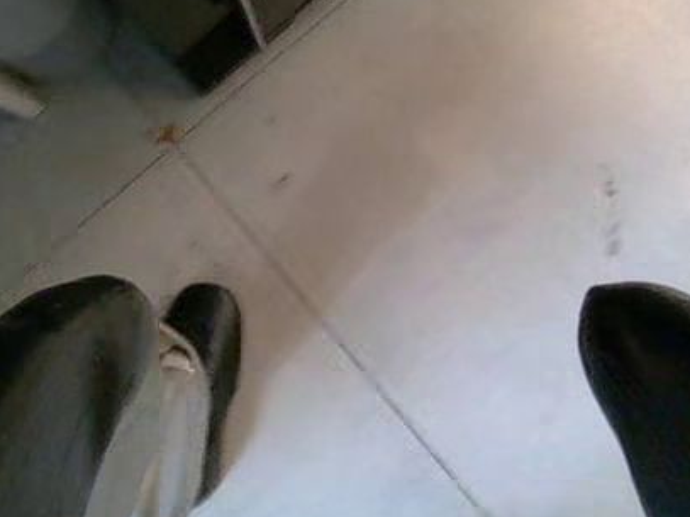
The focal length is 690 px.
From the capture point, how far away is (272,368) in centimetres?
62.6

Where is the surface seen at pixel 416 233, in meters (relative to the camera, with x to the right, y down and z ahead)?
(0.063, -0.023, 0.615)

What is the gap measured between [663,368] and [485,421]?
0.567 meters

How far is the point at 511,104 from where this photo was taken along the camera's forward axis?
60.6 centimetres

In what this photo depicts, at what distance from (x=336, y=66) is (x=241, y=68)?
8.5 cm

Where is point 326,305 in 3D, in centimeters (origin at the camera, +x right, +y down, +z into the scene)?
(-1.7, 4.2, 62.1)

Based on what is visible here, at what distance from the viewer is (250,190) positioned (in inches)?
24.11

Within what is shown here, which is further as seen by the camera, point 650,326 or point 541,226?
point 541,226

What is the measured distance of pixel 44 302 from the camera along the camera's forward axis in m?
0.084

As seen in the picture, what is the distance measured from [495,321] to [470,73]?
22.1 centimetres

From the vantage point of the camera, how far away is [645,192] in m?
0.614

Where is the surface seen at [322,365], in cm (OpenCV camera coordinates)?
(-2.0, 9.6, 62.5)

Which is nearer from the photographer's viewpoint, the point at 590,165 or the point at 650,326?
the point at 650,326

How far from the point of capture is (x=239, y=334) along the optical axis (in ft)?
2.048

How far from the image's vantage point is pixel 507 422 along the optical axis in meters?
0.627

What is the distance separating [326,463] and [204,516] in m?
0.123

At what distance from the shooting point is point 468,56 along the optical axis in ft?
1.976

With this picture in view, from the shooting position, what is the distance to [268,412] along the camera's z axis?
2.063ft

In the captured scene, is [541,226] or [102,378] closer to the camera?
[102,378]

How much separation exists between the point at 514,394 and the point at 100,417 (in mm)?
575

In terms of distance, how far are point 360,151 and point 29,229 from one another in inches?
12.23
